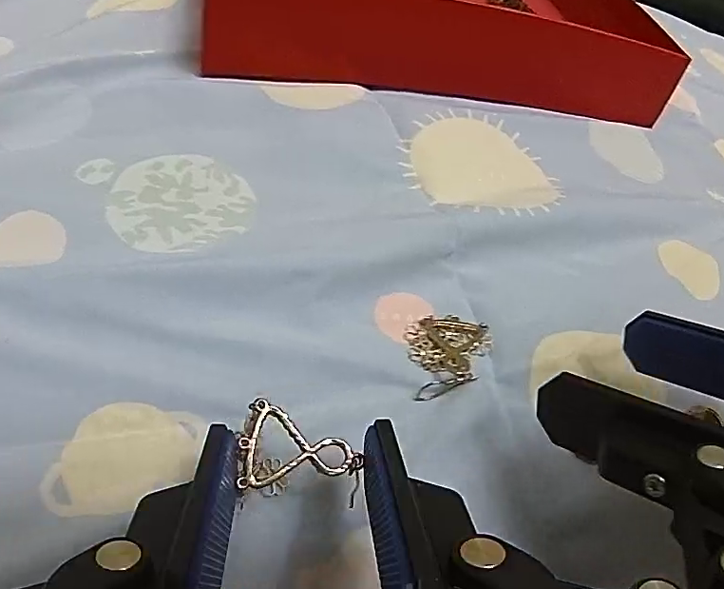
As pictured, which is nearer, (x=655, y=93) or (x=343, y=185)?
(x=343, y=185)

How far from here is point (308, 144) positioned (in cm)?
22.0

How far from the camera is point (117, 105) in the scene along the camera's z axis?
8.49 inches

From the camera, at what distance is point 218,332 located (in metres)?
0.165

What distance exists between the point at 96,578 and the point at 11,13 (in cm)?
30.2

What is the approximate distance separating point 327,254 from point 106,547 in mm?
128

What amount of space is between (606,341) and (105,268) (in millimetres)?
167

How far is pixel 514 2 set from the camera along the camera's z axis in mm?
334

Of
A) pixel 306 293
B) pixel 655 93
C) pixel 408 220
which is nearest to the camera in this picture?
pixel 306 293

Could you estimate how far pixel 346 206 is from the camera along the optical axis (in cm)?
20.4

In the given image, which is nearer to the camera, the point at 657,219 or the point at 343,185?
the point at 343,185

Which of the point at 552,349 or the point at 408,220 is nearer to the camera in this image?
the point at 552,349

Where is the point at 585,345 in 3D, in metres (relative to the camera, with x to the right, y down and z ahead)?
(0.076, 0.017, 0.189)

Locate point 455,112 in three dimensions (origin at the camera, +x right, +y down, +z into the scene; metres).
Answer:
(0.043, -0.080, 0.252)

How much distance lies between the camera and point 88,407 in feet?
0.464

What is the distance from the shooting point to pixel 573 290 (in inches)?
7.98

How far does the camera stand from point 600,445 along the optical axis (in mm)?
117

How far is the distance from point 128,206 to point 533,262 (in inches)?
5.63

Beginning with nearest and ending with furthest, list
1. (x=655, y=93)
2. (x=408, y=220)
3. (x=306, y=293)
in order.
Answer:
(x=306, y=293), (x=408, y=220), (x=655, y=93)

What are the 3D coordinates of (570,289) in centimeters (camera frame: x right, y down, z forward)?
(7.5, -0.2, 20.2)

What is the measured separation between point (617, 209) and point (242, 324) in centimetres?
16.7

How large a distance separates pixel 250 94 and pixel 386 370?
13.4 centimetres

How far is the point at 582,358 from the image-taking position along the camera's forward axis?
0.186 m
